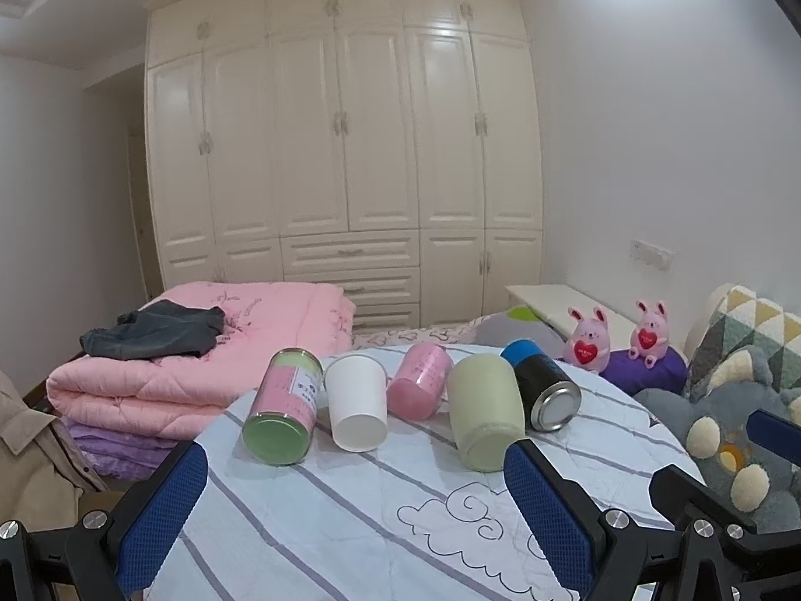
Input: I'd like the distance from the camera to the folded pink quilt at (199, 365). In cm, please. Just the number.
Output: 89.7
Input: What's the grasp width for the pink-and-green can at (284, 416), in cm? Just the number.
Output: 6.1
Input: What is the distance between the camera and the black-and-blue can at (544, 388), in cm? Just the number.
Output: 32.6
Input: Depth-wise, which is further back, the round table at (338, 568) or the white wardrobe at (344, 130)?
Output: white wardrobe
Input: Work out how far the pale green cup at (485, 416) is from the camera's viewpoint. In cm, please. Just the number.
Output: 29.0
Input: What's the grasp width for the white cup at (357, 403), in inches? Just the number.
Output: 2.3
